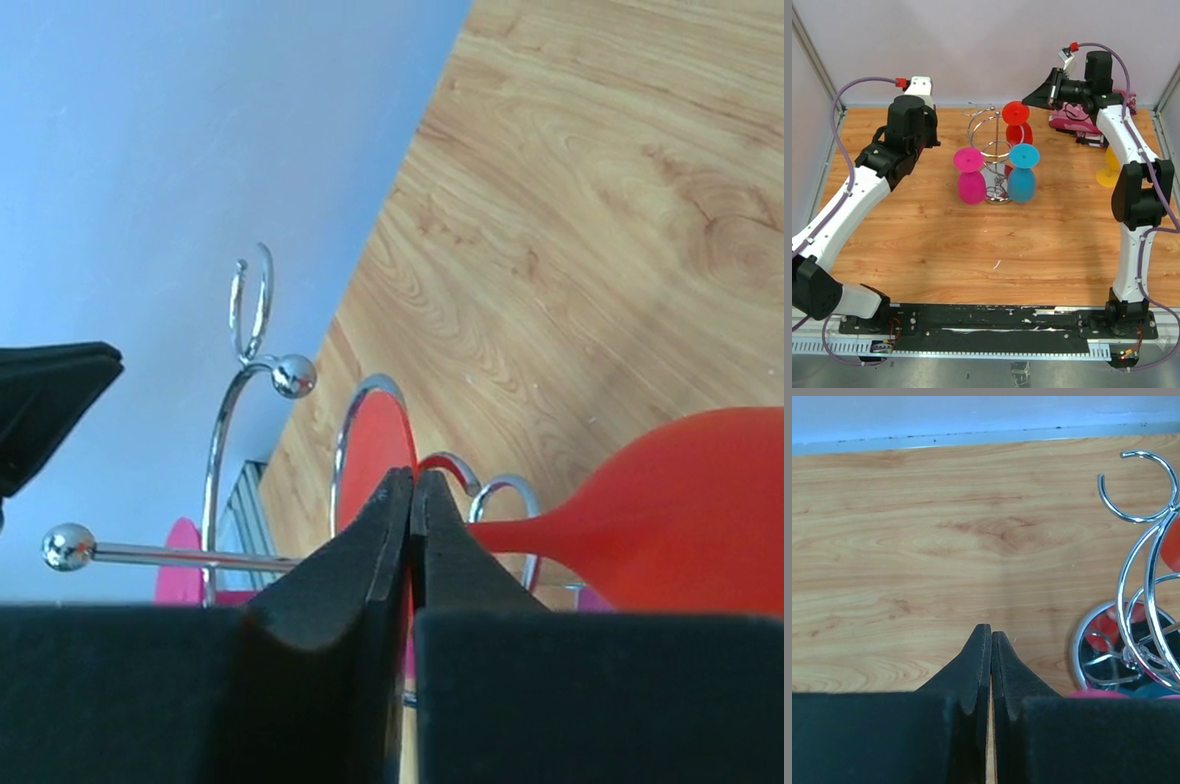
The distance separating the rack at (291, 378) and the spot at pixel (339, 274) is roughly 26.2 inches.
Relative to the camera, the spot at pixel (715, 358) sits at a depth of 14.9 inches.
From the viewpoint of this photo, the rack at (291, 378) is 8.6 inches away.
